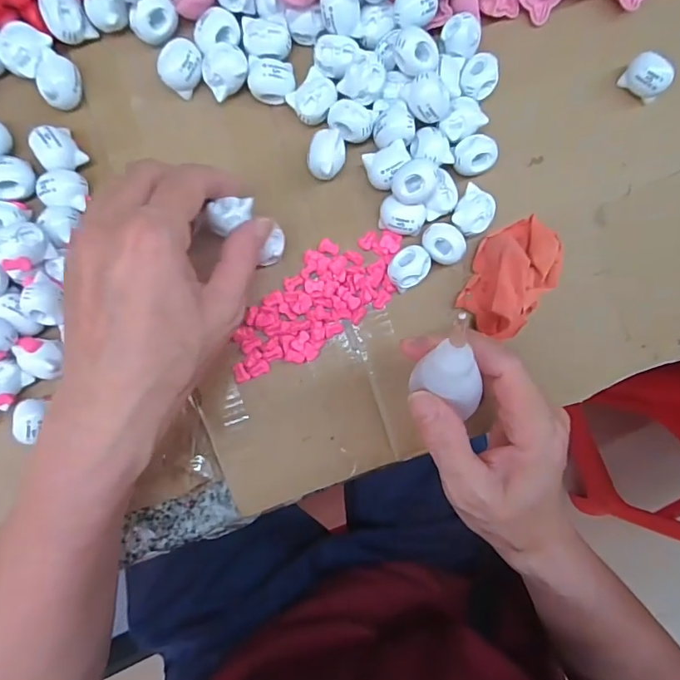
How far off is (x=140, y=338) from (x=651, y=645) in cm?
35.9

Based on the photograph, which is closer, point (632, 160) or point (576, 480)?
point (632, 160)

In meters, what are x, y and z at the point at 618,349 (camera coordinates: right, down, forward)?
(0.175, 0.007, 0.282)

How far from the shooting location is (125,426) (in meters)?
0.20

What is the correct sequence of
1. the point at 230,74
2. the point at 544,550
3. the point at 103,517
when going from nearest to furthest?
the point at 103,517 < the point at 544,550 < the point at 230,74

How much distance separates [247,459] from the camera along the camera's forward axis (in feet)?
0.93

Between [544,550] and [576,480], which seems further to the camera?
[576,480]

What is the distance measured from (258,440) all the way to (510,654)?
24.4 cm

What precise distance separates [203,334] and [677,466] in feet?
3.44

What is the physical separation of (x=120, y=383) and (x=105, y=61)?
0.20 meters

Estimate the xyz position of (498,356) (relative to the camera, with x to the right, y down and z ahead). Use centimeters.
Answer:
(7.2, 0.8, 20.5)

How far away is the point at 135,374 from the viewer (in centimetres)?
19.8

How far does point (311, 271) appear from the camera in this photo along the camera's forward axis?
27.8cm

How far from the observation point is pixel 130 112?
287mm

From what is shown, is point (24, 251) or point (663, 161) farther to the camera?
point (663, 161)

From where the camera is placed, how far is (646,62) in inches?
10.66

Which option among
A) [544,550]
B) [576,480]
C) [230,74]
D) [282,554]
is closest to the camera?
[544,550]

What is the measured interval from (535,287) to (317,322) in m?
0.13

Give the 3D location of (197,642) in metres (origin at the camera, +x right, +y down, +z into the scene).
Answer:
(-0.121, 0.262, 0.400)

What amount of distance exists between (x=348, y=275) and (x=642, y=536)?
130.3cm

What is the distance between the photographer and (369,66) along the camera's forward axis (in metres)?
0.26

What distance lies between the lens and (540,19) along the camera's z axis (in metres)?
0.28

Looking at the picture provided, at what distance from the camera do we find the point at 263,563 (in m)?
0.41
